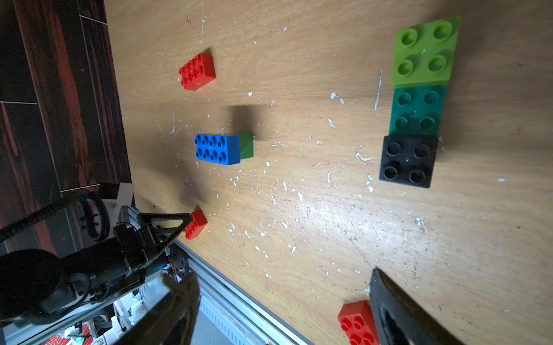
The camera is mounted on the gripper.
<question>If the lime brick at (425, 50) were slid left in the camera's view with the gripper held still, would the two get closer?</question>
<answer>Yes.</answer>
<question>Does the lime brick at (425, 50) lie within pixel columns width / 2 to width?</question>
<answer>Yes.</answer>
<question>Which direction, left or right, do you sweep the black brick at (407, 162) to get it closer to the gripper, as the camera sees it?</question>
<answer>Left.</answer>
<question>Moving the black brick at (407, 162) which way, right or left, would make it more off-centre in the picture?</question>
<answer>Right.</answer>
